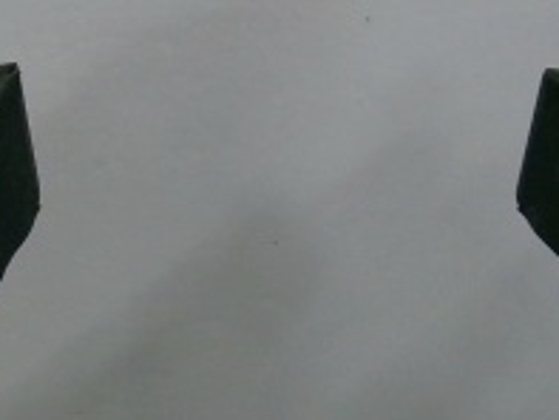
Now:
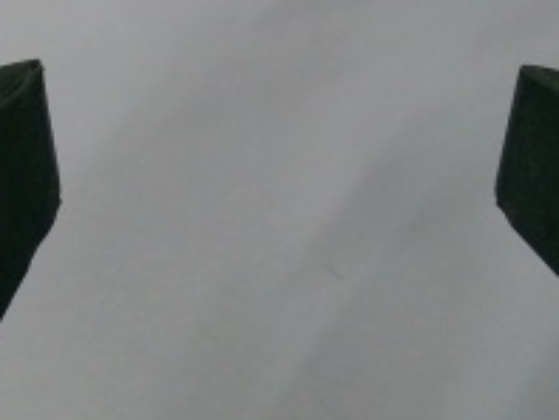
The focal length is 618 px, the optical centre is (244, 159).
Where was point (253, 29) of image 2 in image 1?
out of view
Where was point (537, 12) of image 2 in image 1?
out of view
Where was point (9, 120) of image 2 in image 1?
on the gripper
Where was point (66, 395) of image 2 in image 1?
out of view
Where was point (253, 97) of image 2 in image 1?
out of view
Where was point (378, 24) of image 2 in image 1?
out of view
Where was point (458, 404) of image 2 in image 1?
out of view
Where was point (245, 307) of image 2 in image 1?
out of view
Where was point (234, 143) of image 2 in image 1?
out of view
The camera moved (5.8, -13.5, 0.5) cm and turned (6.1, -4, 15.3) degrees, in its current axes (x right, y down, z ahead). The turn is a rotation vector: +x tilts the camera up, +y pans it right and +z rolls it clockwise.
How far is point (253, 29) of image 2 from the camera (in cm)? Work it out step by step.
In image 1: out of view, so can't triangulate
Depth by eye ≈ 23.5 cm
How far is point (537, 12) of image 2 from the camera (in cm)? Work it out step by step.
In image 1: out of view, so can't triangulate
Depth by eye ≈ 20.7 cm
